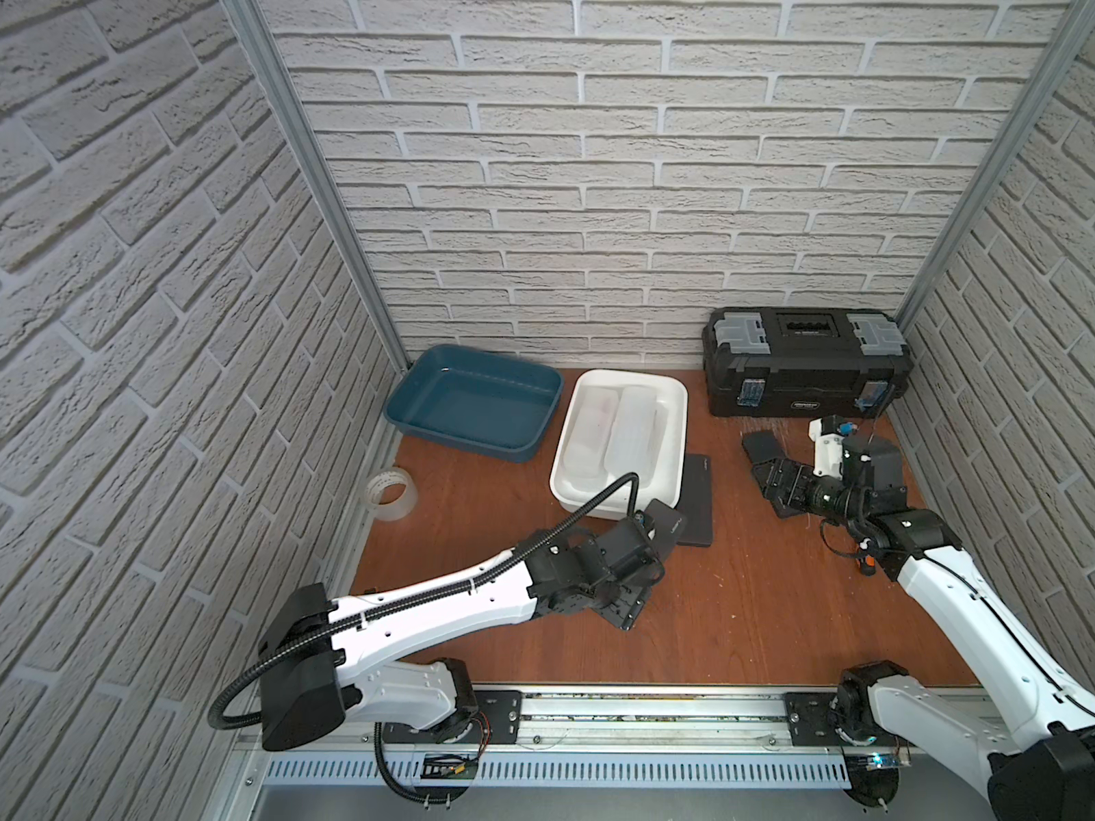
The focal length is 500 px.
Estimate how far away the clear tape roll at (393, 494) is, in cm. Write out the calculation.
Endpoints: (393, 466), (393, 522)
Physical span ≈ 11.0 cm
Span in pixels = 522 - 466 = 56 px
Depth = focal length * physical span / span in pixels = 500 * 11.0 / 56 = 98.2 cm
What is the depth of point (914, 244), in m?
1.02
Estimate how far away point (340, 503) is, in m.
1.01
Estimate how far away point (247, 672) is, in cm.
38.6
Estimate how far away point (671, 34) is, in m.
0.74
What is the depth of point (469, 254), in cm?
104.4
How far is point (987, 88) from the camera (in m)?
0.80
